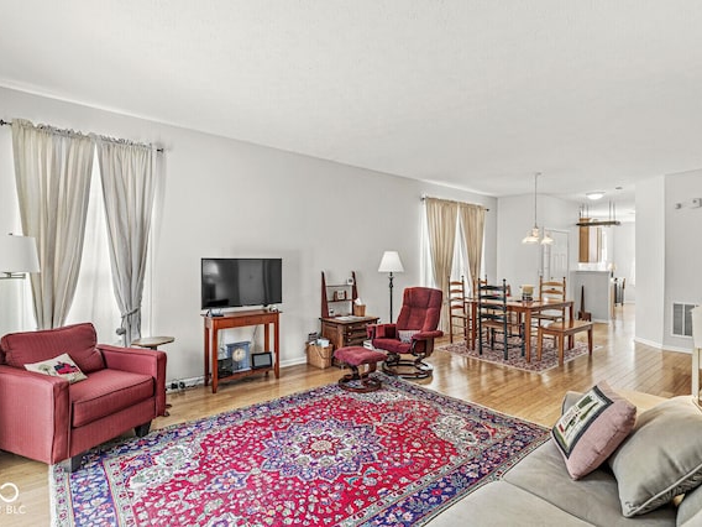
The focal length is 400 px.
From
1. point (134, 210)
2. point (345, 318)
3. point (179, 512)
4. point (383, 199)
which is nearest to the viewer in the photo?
point (179, 512)

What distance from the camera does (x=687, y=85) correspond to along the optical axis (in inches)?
123

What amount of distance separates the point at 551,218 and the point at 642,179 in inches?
76.5

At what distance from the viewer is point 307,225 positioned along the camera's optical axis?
5344 millimetres

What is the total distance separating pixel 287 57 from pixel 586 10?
1780 mm

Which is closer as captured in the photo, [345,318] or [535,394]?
[535,394]

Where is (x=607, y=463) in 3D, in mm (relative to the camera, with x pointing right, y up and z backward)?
(1116, -869, -1759)

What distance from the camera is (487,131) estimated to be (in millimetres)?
4275

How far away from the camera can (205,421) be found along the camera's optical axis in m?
3.34

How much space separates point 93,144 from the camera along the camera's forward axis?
12.1 feet

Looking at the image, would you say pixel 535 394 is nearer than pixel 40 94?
No

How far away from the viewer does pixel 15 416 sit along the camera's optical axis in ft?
8.46

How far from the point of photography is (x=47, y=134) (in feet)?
11.3

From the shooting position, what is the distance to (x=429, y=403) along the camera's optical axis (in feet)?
12.3

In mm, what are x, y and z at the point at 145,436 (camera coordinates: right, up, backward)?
(-1563, -1308, -3045)

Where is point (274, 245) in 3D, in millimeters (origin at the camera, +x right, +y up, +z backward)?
(-951, 225, -5021)

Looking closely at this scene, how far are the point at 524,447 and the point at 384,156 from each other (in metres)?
3.75

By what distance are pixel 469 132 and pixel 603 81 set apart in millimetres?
1438

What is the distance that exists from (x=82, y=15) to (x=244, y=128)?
78.6 inches

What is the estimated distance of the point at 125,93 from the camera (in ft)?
11.1

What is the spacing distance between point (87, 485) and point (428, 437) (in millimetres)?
2262

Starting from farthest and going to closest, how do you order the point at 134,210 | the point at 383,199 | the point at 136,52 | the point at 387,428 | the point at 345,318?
1. the point at 383,199
2. the point at 345,318
3. the point at 134,210
4. the point at 387,428
5. the point at 136,52

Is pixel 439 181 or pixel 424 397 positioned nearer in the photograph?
pixel 424 397
